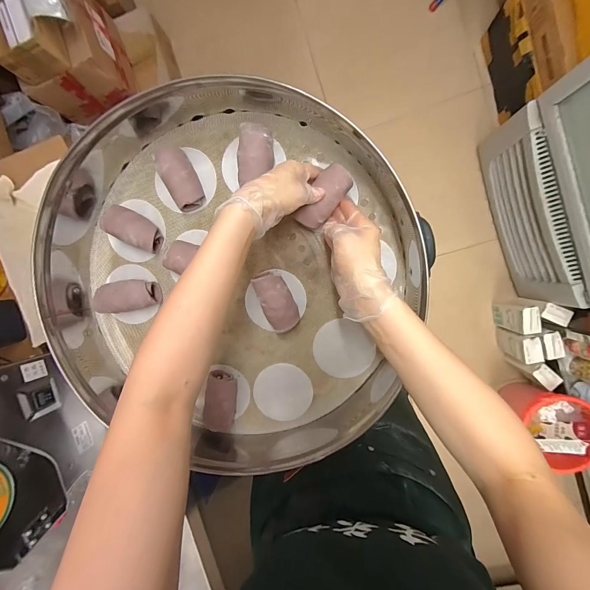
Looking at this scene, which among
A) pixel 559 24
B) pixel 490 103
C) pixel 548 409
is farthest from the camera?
pixel 490 103

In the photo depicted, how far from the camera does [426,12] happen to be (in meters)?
1.181

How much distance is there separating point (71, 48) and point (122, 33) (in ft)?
1.018

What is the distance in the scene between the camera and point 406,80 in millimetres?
1252

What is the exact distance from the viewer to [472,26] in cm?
114.6

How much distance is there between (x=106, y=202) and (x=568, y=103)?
1130mm

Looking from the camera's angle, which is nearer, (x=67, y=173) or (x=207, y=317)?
(x=207, y=317)

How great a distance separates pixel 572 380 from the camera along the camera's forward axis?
1.107 meters

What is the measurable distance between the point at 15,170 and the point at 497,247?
5.383ft

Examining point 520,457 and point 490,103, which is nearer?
point 520,457

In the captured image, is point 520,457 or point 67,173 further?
point 67,173

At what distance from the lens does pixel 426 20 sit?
1.182m

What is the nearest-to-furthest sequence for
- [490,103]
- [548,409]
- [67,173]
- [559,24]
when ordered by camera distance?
[67,173] → [559,24] → [548,409] → [490,103]

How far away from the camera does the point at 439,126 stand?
49.34 inches

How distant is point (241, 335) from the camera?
1.617 feet

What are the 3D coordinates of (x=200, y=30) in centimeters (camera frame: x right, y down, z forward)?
(-40.2, -111.6, 127.5)

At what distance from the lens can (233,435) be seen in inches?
19.91

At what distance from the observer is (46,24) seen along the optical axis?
82.5 cm

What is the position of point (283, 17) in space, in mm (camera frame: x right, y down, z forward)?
(-52, -1153, 1257)

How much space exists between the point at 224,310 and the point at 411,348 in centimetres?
19.7

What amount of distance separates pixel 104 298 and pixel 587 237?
121.1 cm

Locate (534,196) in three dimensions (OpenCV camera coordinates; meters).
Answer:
(0.768, -0.315, 0.976)

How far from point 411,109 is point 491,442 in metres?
1.392
